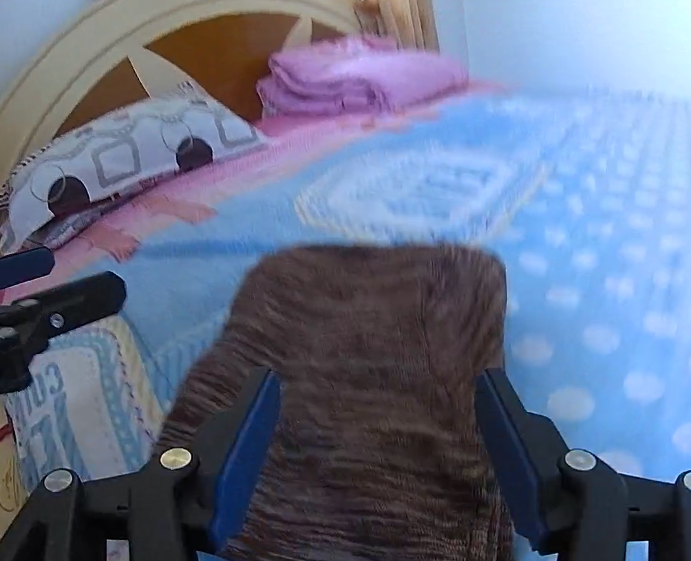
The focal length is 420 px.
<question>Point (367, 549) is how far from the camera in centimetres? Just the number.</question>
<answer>16.9</answer>
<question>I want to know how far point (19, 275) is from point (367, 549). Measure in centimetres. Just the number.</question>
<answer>23.3</answer>
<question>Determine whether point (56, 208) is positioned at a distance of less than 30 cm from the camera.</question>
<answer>No</answer>
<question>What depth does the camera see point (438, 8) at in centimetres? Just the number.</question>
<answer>181.7</answer>
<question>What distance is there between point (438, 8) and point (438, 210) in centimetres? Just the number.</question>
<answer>190.7</answer>
